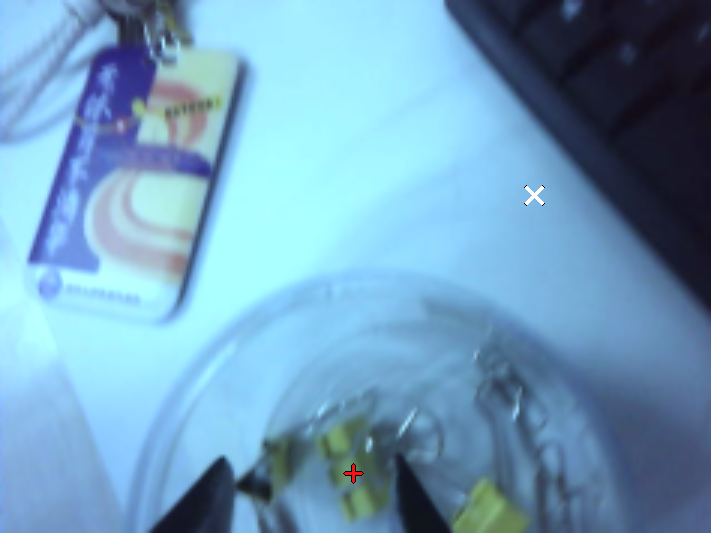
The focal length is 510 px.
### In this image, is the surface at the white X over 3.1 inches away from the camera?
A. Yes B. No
A

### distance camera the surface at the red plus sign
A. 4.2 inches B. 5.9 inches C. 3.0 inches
B

